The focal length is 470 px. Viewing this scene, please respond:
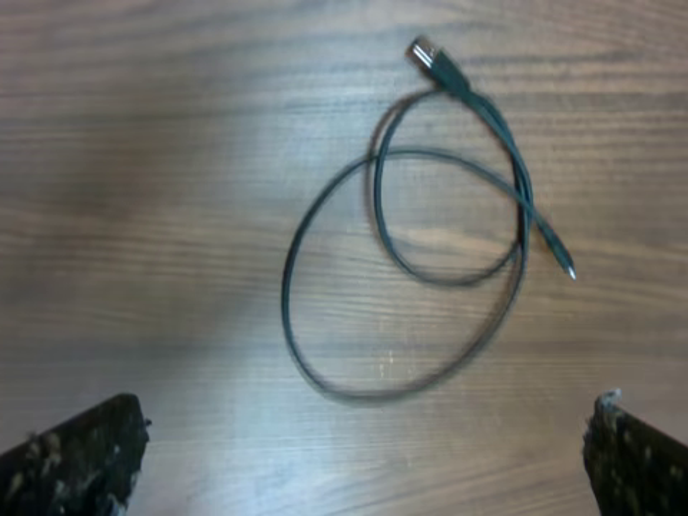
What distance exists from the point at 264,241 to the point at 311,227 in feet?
0.090

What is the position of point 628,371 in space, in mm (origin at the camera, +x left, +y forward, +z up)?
(-216, 339, -87)

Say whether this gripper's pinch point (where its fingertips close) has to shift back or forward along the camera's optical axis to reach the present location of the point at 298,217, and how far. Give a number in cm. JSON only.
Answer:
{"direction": "forward", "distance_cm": 16.7}

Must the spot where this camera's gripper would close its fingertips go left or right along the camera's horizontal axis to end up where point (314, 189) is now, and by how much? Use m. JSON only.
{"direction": "left", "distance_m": 0.021}

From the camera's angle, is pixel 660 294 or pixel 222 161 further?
pixel 660 294

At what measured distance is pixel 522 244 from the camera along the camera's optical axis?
0.965ft

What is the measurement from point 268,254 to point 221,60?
0.336 ft

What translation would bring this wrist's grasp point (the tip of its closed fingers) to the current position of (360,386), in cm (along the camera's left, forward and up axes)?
(-0.6, 20.0, -4.7)

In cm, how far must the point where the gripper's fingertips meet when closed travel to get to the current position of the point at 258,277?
18.0

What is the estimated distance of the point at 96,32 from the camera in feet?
0.734

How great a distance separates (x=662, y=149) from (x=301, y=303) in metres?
0.261

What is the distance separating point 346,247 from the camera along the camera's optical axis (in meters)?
0.272

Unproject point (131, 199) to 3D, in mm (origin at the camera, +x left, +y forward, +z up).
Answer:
(108, 243, 30)

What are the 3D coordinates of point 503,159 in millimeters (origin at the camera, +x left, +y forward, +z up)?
(-98, 279, 60)

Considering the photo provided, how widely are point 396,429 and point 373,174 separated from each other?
168 millimetres

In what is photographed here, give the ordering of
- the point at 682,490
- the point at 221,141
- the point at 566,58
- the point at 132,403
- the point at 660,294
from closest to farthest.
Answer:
1. the point at 682,490
2. the point at 132,403
3. the point at 221,141
4. the point at 566,58
5. the point at 660,294

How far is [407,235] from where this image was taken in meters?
0.278

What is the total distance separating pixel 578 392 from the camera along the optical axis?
1.095 feet

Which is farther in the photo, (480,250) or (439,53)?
(480,250)

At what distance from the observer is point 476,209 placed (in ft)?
0.929

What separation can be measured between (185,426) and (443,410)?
164 mm

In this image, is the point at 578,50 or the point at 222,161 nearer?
the point at 222,161

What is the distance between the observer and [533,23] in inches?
10.37

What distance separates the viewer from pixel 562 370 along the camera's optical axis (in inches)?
12.83

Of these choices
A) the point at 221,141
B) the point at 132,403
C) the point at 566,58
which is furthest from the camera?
the point at 566,58

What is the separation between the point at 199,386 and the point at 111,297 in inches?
2.75

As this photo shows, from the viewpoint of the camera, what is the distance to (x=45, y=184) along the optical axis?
234 mm
